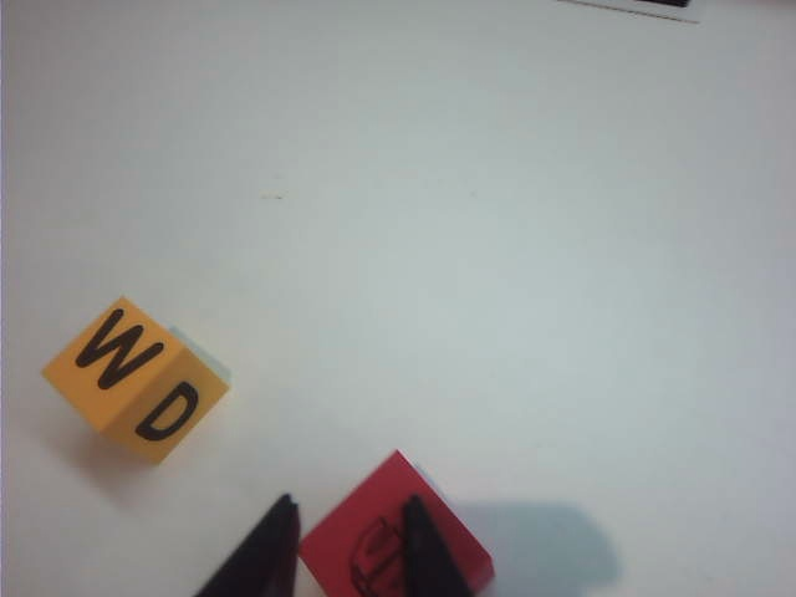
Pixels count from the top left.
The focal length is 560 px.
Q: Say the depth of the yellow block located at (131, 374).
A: 257 mm
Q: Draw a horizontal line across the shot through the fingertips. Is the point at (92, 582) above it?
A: No
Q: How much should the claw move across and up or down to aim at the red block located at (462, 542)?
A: Right by 27 mm, down by 94 mm
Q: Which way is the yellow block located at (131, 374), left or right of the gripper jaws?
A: Left
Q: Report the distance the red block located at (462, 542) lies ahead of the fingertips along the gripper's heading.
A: 62 mm
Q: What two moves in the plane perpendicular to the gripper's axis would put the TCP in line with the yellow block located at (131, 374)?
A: Left by 118 mm, down by 83 mm
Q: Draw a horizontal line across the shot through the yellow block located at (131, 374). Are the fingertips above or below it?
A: Below
